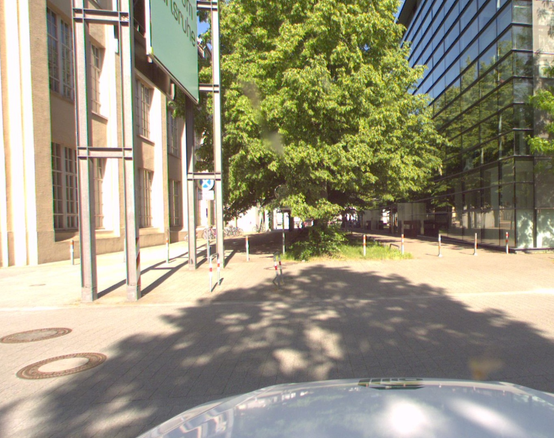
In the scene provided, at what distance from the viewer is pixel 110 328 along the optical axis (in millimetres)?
6864

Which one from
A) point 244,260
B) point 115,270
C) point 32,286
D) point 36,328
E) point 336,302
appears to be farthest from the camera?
point 244,260

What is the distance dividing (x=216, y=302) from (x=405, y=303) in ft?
13.2

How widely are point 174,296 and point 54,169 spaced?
38.6ft

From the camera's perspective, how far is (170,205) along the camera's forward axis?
109 feet

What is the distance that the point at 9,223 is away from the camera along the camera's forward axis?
16.4 m

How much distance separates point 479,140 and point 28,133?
59.8ft

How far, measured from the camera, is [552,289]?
27.1ft

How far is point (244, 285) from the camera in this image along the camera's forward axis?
1065cm

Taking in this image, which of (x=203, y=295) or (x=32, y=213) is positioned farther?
(x=32, y=213)

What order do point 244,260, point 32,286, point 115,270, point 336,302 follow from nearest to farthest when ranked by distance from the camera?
1. point 336,302
2. point 32,286
3. point 115,270
4. point 244,260

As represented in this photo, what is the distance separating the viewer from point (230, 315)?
287 inches

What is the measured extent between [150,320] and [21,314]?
2.73m

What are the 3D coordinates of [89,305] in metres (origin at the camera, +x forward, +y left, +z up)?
(9.29, 3.54, -1.74)

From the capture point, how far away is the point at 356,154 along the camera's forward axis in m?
11.7

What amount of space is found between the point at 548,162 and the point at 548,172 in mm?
362

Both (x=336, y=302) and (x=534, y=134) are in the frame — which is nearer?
(x=336, y=302)

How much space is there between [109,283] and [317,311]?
21.8 ft

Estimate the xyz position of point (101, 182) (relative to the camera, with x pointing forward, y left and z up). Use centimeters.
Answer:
(2253, 802, 174)

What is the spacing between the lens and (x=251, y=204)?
23227 millimetres

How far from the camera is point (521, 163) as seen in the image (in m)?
15.5

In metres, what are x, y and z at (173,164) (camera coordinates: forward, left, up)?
(33.55, 7.20, 4.06)

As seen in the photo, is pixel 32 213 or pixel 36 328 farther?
pixel 32 213
